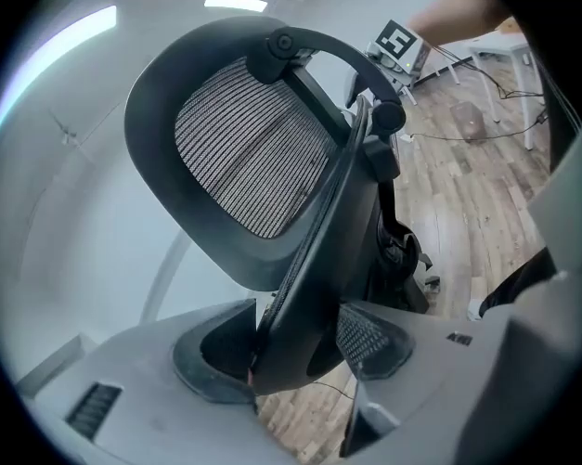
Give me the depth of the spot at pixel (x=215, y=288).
1.494 meters

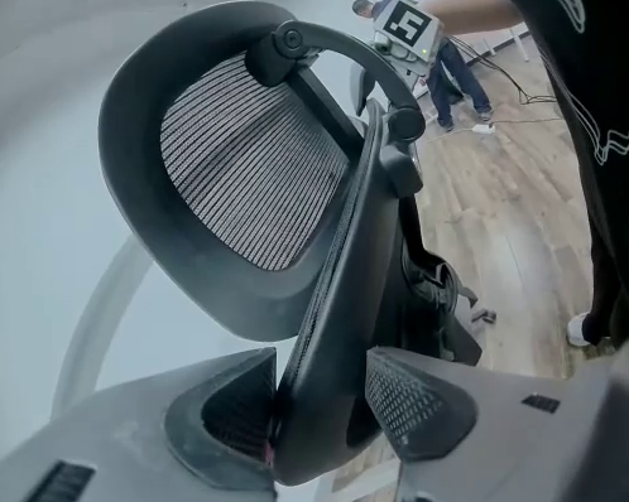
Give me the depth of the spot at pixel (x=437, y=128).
1.738 meters

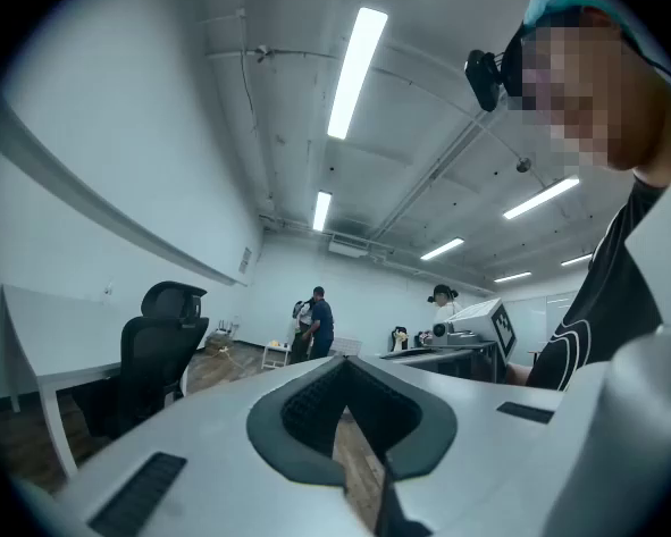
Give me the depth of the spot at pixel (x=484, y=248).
3.749 meters

